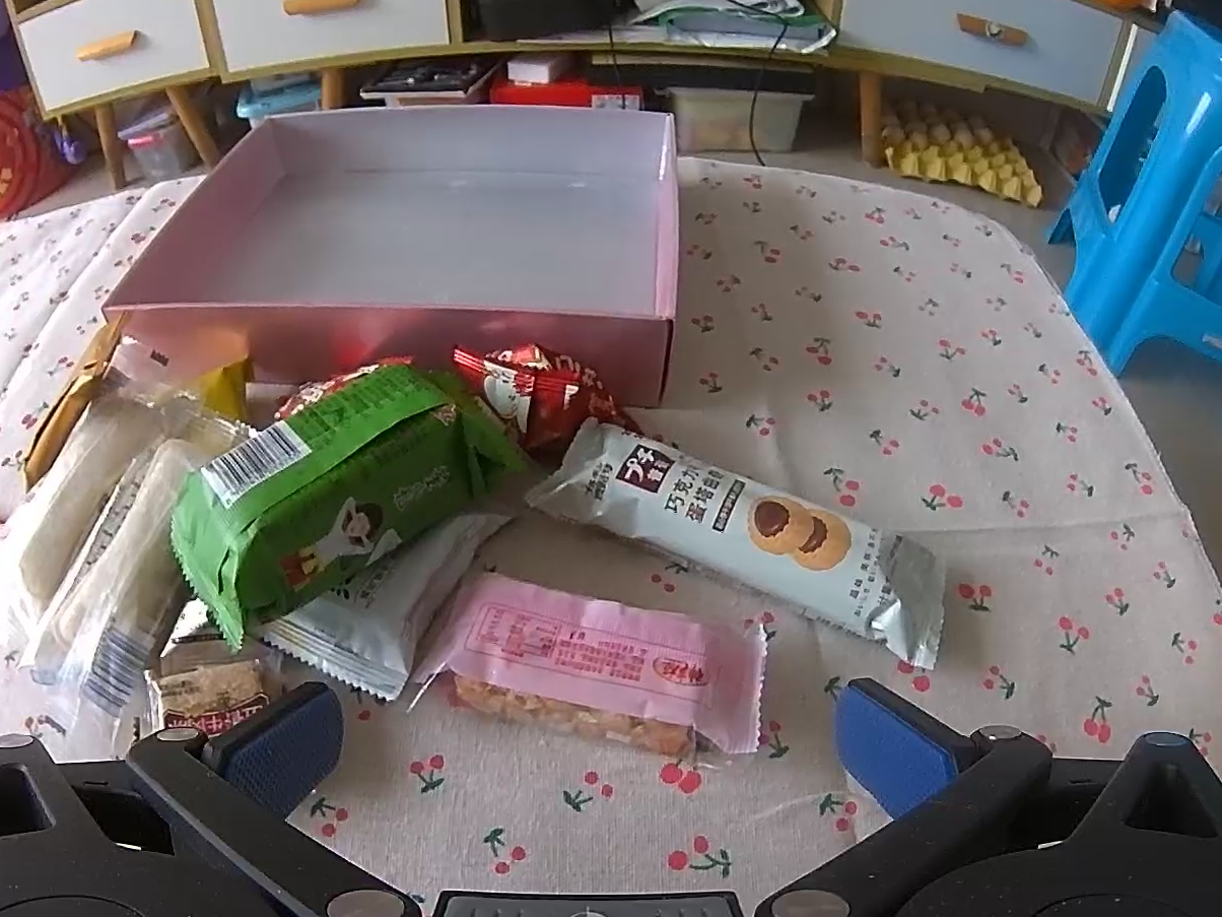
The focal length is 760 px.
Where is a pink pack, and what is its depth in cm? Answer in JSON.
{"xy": [591, 667], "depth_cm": 20.8}
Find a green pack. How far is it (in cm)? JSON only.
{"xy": [394, 452], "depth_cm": 22.1}
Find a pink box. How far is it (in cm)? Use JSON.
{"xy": [337, 242], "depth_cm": 37.8}
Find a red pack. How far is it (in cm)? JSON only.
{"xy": [535, 388], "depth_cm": 25.5}
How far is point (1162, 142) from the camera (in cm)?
61.3
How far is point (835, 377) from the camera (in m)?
0.319
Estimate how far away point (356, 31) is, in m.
0.903
